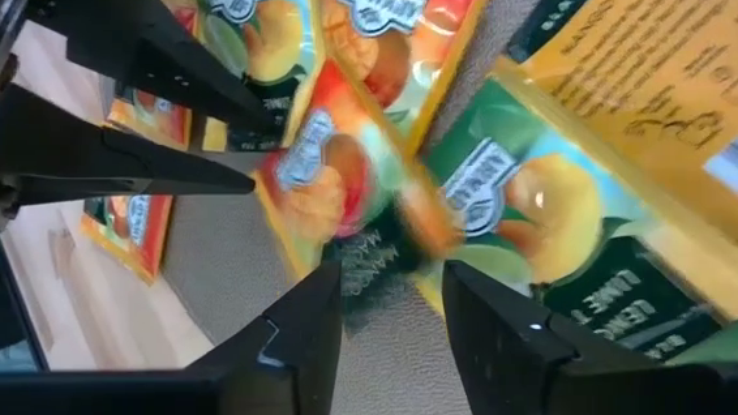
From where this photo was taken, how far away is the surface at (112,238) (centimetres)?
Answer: 22.2 cm
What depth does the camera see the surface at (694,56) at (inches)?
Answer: 3.5 in
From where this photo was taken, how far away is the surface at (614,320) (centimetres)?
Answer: 9.7 cm
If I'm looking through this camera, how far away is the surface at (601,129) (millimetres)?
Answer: 98 mm
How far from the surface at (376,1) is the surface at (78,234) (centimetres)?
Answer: 22.9 cm
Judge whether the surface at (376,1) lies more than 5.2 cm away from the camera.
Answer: Yes
